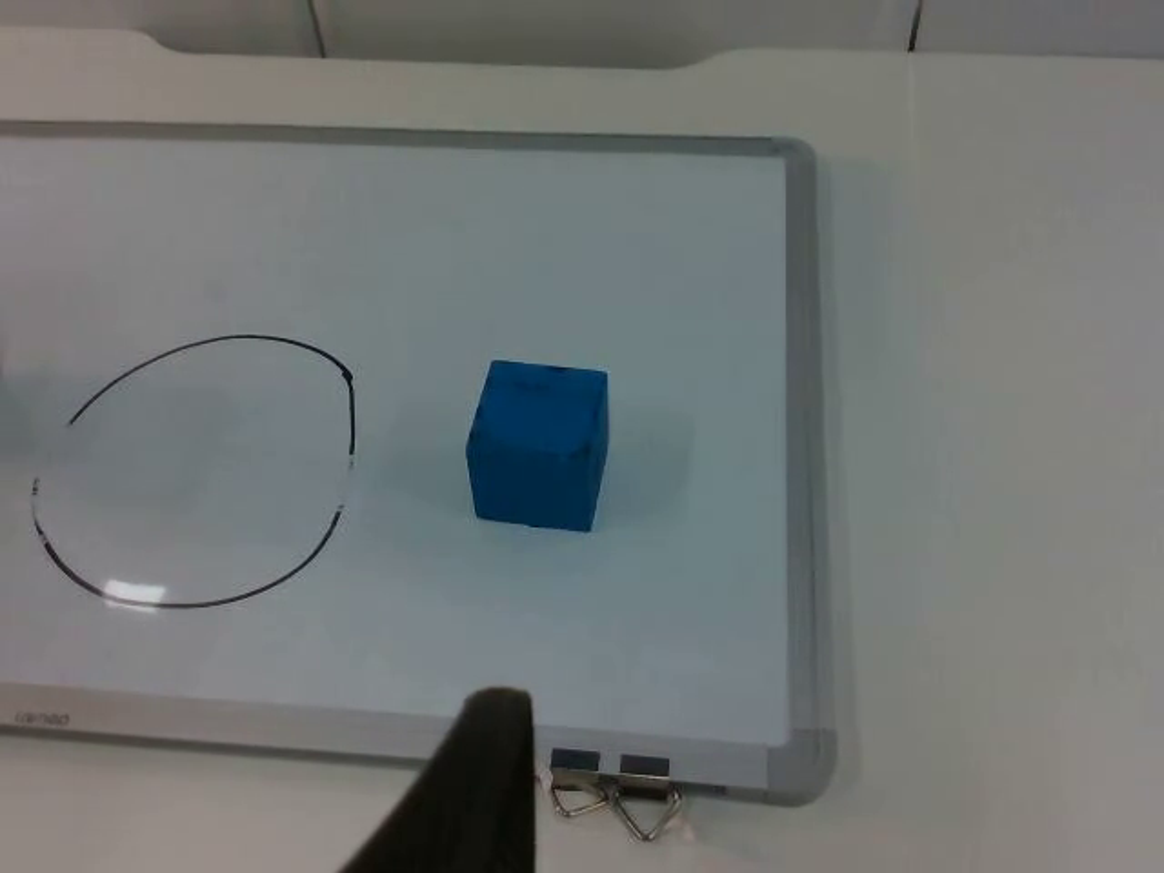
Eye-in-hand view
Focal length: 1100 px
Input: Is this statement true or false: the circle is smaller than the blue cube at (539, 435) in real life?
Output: false
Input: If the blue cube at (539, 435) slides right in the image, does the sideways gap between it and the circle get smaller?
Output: no
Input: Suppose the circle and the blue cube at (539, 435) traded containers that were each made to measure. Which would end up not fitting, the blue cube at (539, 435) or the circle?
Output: the circle
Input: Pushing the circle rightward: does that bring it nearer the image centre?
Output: yes
